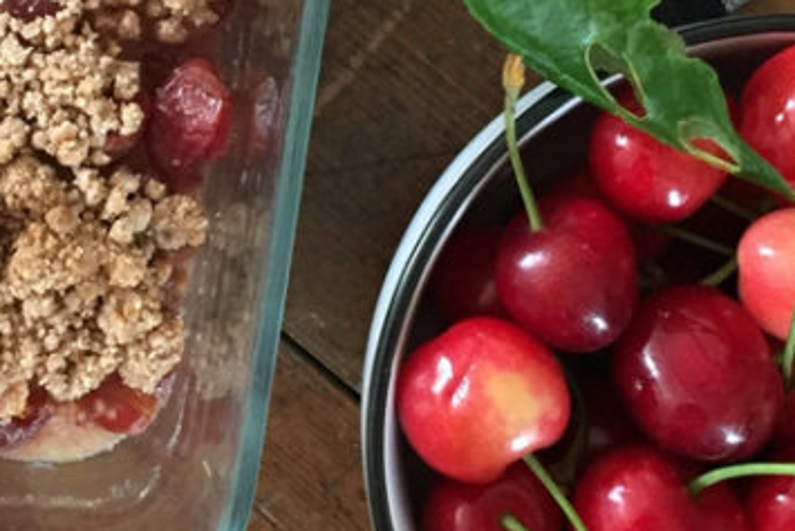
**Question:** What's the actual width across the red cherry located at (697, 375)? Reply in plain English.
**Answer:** Best guess: 0.024 metres.

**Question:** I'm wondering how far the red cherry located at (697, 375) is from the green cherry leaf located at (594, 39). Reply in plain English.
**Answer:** approx 0.050 metres

